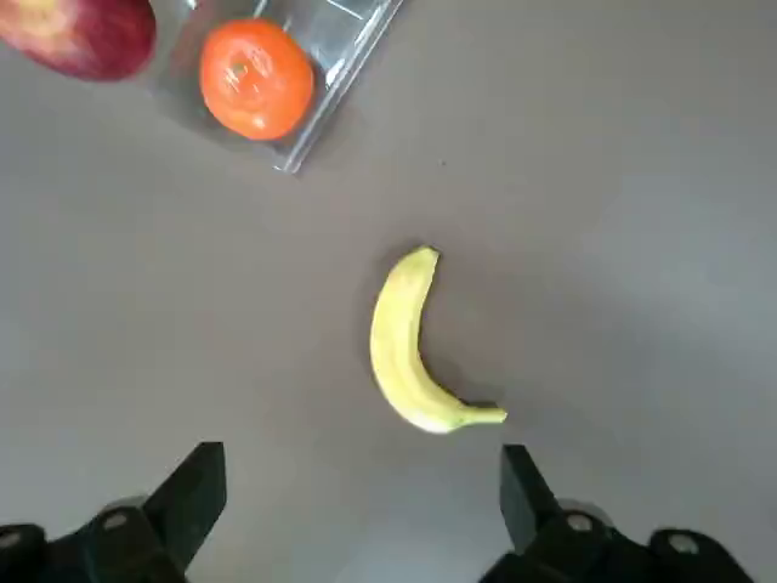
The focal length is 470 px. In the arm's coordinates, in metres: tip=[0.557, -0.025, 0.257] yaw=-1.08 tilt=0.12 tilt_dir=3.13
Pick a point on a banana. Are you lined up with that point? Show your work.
Banana: at (419, 400)
Going straight down, the gripper lands at: (402, 292)
Offset right in the picture ≈ 0.014 m
Offset up in the picture ≈ -0.097 m
Picture right, in the arm's axes = (cos(yaw), sin(yaw)) = (cos(-1.08), sin(-1.08)) = (0.471, -0.882)
Picture up, in the arm's axes = (-sin(yaw), cos(yaw)) = (0.882, 0.471)
Move = offset right · picture right + offset up · picture up = 0.014 · (0.471, -0.882) + (-0.097) · (0.882, 0.471) = (-0.079, -0.058) m
Goal = tip + move = (0.557, -0.025) + (-0.079, -0.058) = (0.478, -0.083) m
Length of the move = √((-0.079)² + (-0.058)²) = 0.098 m
Lined up (within 0.02 m)? 0.098 ≥ 0.02, so no
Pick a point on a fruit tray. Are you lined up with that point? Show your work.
Fruit tray: at (335, 30)
Going straight down, the gripper lands at: (402, 292)
Offset right in the picture ≈ -0.051 m
Offset up in the picture ≈ 0.203 m
Picture right, in the arm's axes = (cos(yaw), sin(yaw)) = (cos(-1.08), sin(-1.08)) = (0.471, -0.882)
Picture up, in the arm's axes = (-sin(yaw), cos(yaw)) = (0.882, 0.471)
Move = offset right · picture right + offset up · picture up = -0.051 · (0.471, -0.882) + 0.203 · (0.882, 0.471) = (0.155, 0.141) m
Goal = tip + move = (0.557, -0.025) + (0.155, 0.141) = (0.712, 0.116) m
Length of the move = √(0.155² + 0.141²) = 0.210 m
Lined up (within 0.02 m)? 0.210 ≥ 0.02, so no
